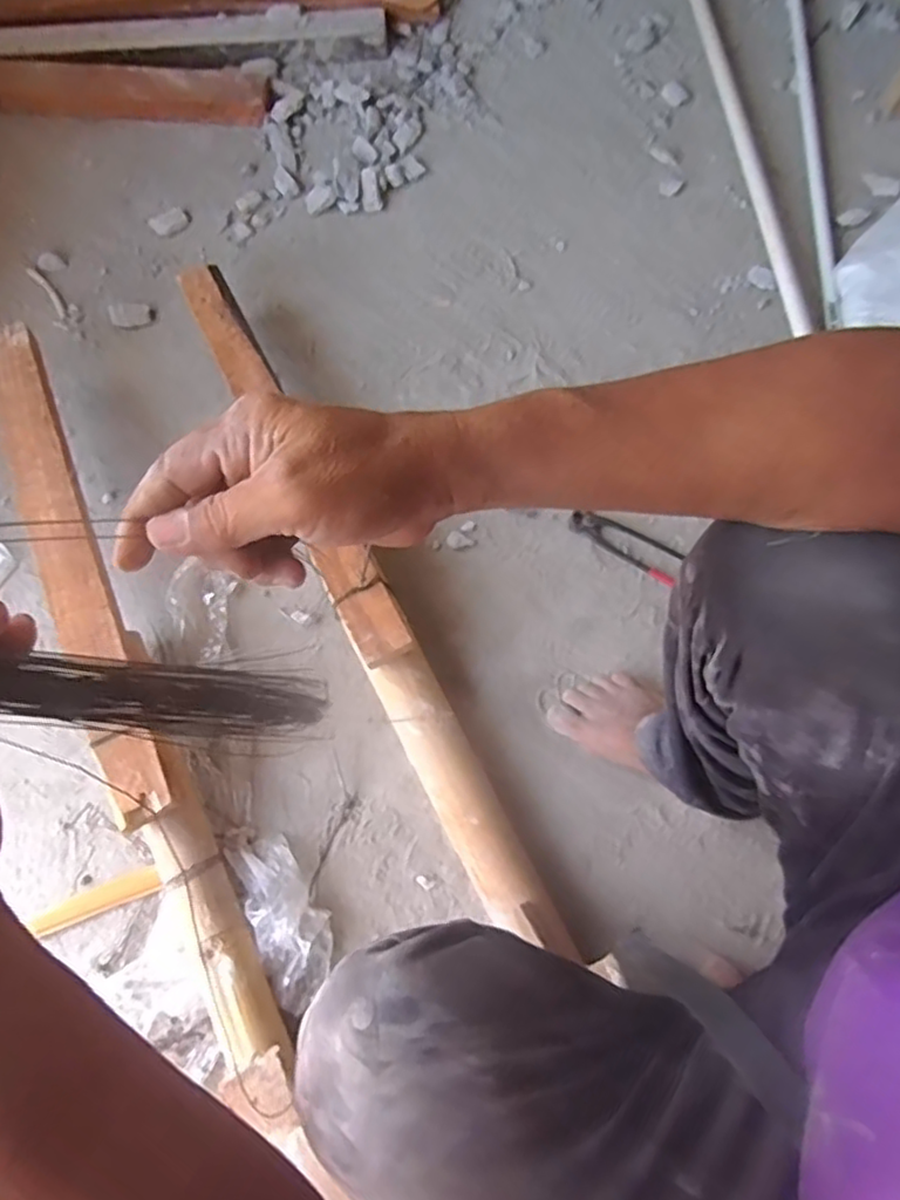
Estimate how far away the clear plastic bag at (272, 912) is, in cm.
72.6
